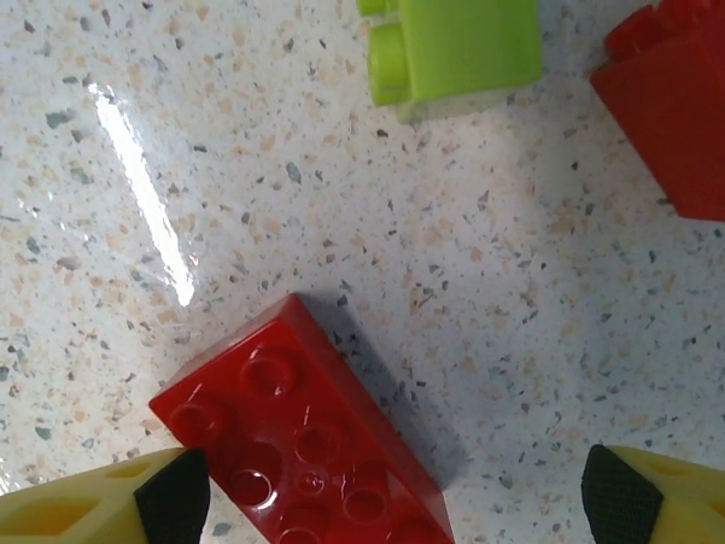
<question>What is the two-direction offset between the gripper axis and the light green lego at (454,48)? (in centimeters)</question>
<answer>Right 0.8 cm; up 7.4 cm.</answer>
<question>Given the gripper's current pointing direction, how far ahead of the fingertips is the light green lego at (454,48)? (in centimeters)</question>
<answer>~0.6 cm.</answer>
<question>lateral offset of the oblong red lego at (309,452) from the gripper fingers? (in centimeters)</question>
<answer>Left 1.7 cm.</answer>
